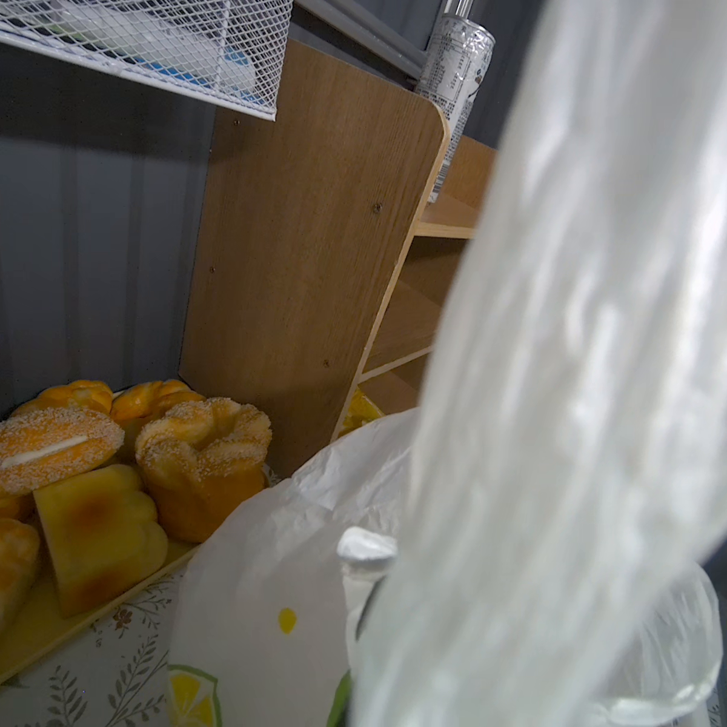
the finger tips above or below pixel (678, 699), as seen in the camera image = Above
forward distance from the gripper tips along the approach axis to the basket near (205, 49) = 0.292 meters
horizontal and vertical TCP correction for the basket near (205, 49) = Left: 0.135 meters, up: 0.145 meters
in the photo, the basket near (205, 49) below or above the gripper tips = Above
